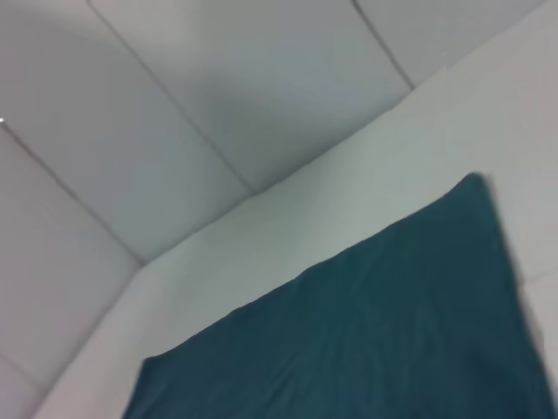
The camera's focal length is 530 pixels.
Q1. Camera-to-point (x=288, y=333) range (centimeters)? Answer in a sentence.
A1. Measured from the camera, point (x=288, y=333) is 56.8 centimeters away.

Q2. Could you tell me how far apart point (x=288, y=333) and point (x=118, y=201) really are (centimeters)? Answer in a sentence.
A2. The direct distance between point (x=288, y=333) and point (x=118, y=201) works out to 77.6 centimeters.

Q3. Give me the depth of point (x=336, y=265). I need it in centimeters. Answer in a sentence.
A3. From where the picture was taken, point (x=336, y=265) is about 61.3 centimeters away.

